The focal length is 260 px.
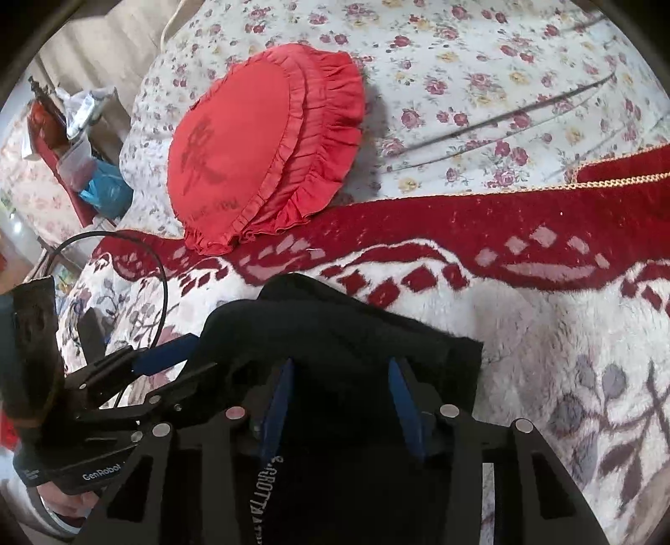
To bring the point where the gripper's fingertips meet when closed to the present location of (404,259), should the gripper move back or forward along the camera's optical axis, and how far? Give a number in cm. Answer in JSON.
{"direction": "forward", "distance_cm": 7.4}

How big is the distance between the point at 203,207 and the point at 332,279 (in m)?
0.262

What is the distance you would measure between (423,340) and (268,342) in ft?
0.279

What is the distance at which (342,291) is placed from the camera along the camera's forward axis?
0.210m

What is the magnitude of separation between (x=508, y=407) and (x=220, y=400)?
16.4 centimetres

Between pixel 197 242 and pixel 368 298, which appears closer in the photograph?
pixel 368 298

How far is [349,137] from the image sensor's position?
273mm

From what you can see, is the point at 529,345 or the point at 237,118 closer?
the point at 529,345

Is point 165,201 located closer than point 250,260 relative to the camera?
No

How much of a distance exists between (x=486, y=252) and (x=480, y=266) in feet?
0.055

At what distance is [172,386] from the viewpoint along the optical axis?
0.117m

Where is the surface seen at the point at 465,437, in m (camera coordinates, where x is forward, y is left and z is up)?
(0.062, -0.038, -0.042)

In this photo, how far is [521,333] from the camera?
5.05 inches

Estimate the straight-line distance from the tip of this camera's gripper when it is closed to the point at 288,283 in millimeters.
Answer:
85

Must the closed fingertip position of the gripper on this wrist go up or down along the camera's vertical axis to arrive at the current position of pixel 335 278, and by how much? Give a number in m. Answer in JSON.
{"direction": "up", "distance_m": 0.052}

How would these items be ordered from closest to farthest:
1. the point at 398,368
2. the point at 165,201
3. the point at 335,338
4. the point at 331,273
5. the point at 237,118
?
the point at 398,368, the point at 335,338, the point at 331,273, the point at 237,118, the point at 165,201

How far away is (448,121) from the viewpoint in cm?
25.1

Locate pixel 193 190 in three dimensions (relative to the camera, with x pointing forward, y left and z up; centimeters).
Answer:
(33.7, 22.6, 16.9)

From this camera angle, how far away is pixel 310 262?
0.247 metres

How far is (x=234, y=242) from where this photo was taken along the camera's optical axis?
34.2 cm

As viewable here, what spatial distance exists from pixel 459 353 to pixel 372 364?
1.87 inches

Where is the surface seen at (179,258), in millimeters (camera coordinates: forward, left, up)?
(411, 291, 72)

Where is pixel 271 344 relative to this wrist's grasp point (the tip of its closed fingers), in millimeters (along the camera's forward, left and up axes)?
(10, 37, 10)

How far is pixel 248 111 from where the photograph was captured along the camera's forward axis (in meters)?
0.260

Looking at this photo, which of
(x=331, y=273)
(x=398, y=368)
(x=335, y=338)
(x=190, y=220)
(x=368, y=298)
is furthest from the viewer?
(x=190, y=220)

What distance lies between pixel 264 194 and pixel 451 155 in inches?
9.90

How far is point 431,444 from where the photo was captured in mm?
65
